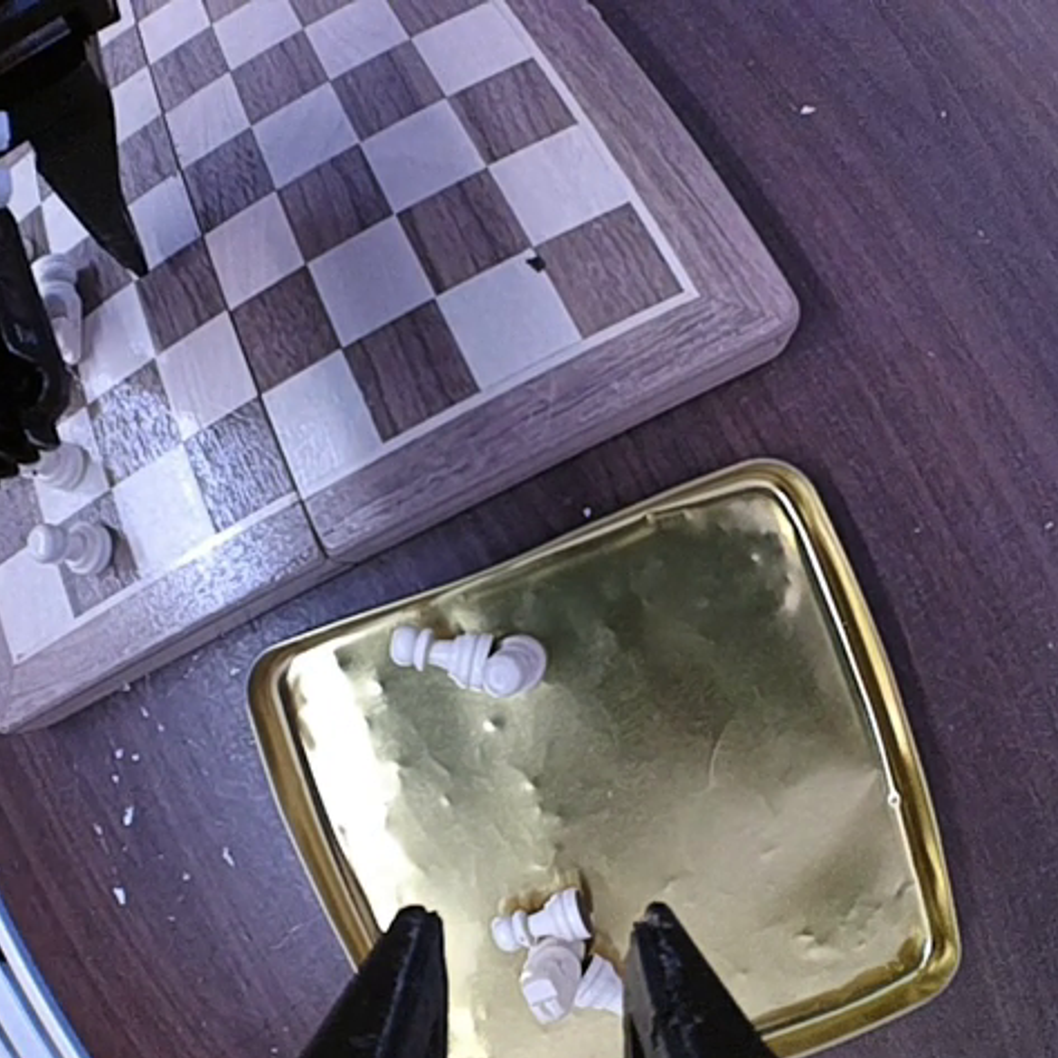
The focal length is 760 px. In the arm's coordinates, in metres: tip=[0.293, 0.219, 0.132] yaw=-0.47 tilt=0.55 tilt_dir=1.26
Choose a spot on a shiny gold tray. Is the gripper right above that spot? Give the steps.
Shiny gold tray: at (712, 759)
Spot straight below the gripper: (573, 775)
Offset right in the picture ≈ 0.040 m
Offset up in the picture ≈ 0.003 m
Picture right, in the arm's axes = (cos(yaw), sin(yaw)) = (cos(-0.47), sin(-0.47)) = (0.892, -0.453)
Picture up, in the arm's axes = (-sin(yaw), cos(yaw)) = (0.453, 0.892)
Move = offset right × picture right + offset up × picture up = 0.040 × (0.892, -0.453) + 0.003 × (0.453, 0.892) = (0.037, -0.015) m
Goal = tip + move = (0.293, 0.219) + (0.037, -0.015) = (0.330, 0.204) m
Length of the move = √(0.037² + (-0.015)²) = 0.040 m
Lined up (within 0.02 m)? 0.040 ≥ 0.02, so no
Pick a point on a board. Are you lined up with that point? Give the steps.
Board: at (448, 256)
Spot straight below the gripper: (573, 775)
Offset right in the picture ≈ -0.030 m
Offset up in the picture ≈ 0.144 m
Picture right, in the arm's axes = (cos(yaw), sin(yaw)) = (cos(-0.47), sin(-0.47)) = (0.892, -0.453)
Picture up, in the arm's axes = (-sin(yaw), cos(yaw)) = (0.453, 0.892)
Move = offset right × picture right + offset up × picture up = -0.030 × (0.892, -0.453) + 0.144 × (0.453, 0.892) = (0.038, 0.142) m
Goal = tip + move = (0.293, 0.219) + (0.038, 0.142) = (0.331, 0.361) m
Length of the move = √(0.038² + 0.142²) = 0.147 m
Lined up (within 0.02 m)? 0.147 ≥ 0.02, so no
